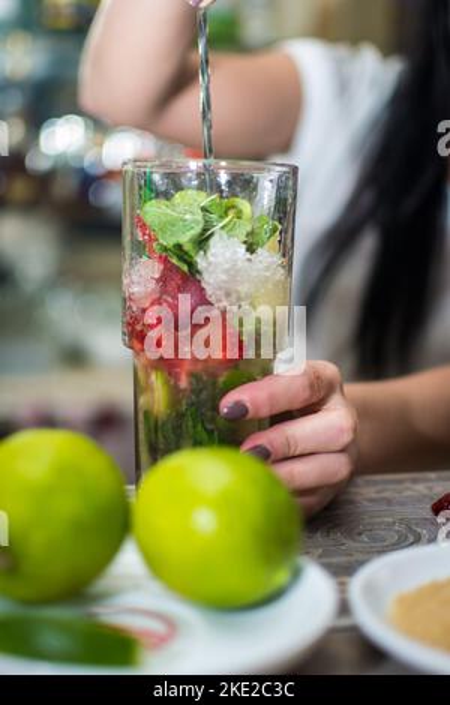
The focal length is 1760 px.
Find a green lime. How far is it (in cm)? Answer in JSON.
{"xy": [218, 527], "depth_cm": 62.2}
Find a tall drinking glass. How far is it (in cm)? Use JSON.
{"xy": [204, 293], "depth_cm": 76.7}
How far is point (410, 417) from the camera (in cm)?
107.9
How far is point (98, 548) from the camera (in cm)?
64.8
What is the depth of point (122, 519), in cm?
65.3
